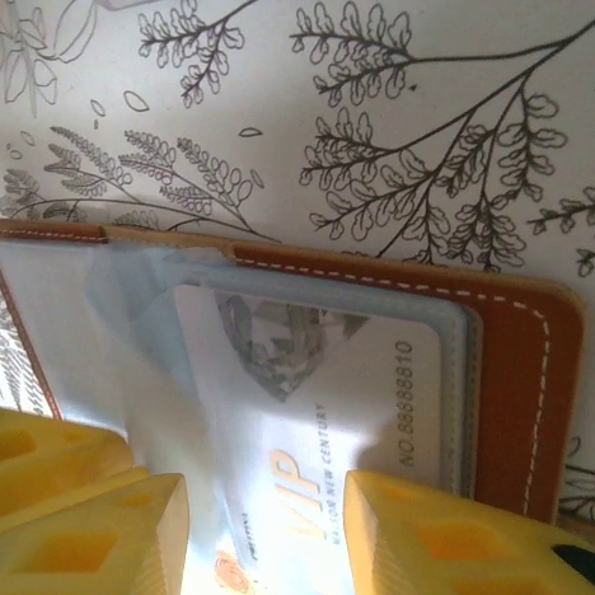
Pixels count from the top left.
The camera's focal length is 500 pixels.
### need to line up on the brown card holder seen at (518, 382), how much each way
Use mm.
Right by 36 mm; up by 31 mm.

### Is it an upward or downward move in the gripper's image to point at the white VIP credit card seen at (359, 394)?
Up.

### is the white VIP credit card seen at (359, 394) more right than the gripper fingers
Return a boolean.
True

